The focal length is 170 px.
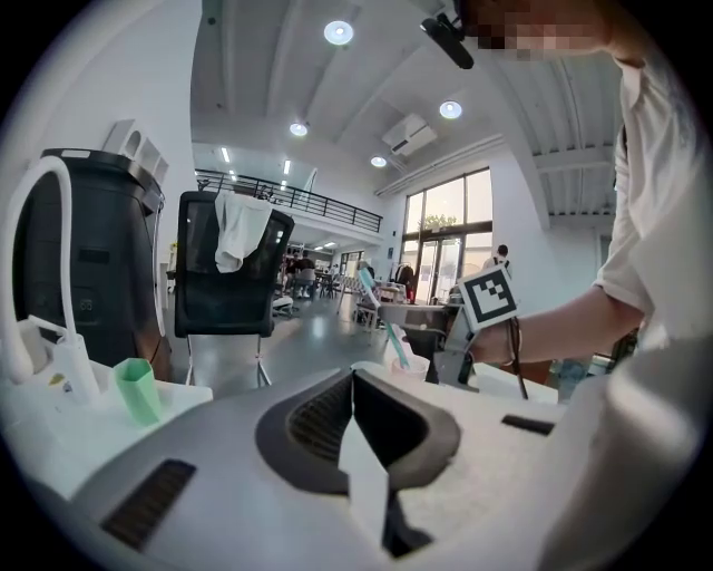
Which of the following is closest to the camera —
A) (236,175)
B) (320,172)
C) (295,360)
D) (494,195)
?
(295,360)

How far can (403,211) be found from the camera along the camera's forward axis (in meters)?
5.801

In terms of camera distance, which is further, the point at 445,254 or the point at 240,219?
the point at 445,254

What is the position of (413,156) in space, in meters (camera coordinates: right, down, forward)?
(2.106, -4.527, 4.856)

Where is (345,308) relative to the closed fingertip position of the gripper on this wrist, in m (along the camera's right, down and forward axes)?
(-0.185, 0.459, 3.659)

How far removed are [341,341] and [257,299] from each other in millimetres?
1288

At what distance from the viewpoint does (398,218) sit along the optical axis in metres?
5.994

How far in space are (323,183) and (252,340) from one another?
5.900 m

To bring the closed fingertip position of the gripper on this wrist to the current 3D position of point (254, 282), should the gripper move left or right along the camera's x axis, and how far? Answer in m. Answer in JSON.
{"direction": "left", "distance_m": 0.491}

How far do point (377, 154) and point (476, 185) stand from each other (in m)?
3.354

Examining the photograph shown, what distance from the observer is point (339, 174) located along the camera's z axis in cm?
552.5

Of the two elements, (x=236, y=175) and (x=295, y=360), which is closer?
(x=295, y=360)

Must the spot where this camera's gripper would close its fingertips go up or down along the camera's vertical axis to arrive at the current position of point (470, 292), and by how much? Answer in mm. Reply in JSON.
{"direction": "up", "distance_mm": 45}

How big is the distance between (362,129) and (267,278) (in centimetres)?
605.0

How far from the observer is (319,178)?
17.677 ft

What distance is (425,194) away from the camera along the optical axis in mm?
5282

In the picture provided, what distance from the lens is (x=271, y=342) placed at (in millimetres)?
1496

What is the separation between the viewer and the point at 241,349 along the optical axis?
4.000ft

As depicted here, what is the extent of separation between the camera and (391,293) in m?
2.231

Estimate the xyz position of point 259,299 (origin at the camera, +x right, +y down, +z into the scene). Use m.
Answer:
(-0.467, 0.068, 0.766)

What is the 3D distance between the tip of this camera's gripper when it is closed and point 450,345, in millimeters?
139

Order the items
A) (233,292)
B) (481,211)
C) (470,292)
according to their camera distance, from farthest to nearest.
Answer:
(481,211) > (233,292) > (470,292)

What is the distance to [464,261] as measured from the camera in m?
4.077

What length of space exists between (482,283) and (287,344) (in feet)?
5.573

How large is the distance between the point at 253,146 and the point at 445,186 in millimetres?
6369

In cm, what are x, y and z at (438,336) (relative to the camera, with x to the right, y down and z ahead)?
(11.7, 7.0, 21.3)

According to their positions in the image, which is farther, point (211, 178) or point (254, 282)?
point (211, 178)
